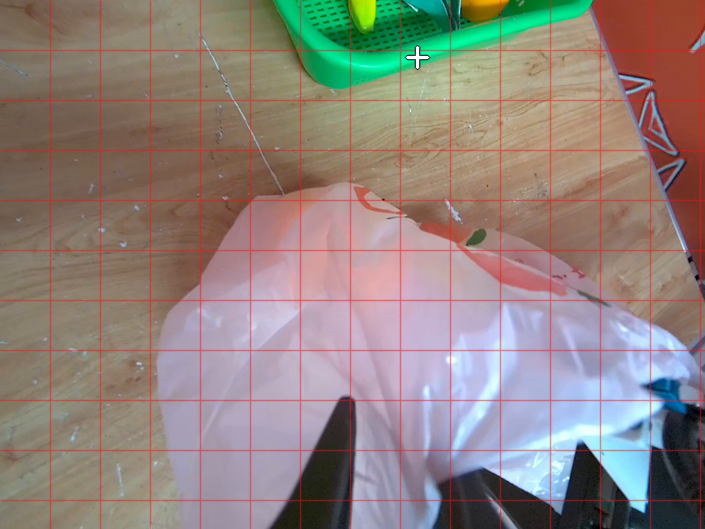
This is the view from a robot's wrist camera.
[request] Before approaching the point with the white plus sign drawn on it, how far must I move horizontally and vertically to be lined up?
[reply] right by 2.8 centimetres; up by 8.0 centimetres
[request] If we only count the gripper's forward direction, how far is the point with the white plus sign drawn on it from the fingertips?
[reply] 23.8 centimetres
